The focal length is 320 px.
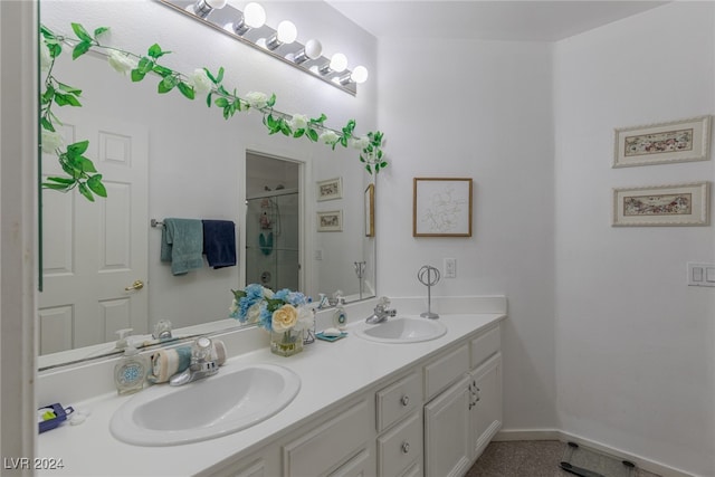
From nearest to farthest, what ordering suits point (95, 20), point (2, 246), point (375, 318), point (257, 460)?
1. point (2, 246)
2. point (257, 460)
3. point (95, 20)
4. point (375, 318)

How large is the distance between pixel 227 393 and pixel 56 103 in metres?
0.98

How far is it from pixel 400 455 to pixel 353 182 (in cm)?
132

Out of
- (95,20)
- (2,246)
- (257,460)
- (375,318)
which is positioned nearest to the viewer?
(2,246)

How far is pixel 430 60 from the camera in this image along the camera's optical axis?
78.0 inches

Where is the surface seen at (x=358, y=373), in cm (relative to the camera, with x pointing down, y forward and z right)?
(46, 109, 0)

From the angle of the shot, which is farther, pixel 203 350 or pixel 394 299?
pixel 394 299

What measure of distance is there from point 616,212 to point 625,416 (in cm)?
112

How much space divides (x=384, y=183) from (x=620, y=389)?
5.76ft

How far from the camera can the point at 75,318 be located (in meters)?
0.94

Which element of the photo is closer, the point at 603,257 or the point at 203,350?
the point at 203,350

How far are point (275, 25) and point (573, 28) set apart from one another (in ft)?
5.58

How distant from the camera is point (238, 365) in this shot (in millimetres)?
1131

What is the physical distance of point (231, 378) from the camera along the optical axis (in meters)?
1.05

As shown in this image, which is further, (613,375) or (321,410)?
(613,375)

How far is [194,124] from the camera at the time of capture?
1.19 meters

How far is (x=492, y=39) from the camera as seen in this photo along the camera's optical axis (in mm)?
1985

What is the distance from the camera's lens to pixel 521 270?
1978 millimetres

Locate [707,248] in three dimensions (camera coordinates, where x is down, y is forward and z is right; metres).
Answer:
(0.05, 1.59, 1.72)

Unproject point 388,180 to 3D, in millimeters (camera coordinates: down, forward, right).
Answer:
(-357, 1981, 189)

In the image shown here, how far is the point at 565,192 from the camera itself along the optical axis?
1.95 m

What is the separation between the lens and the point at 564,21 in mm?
1833

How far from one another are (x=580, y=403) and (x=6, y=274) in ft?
8.14
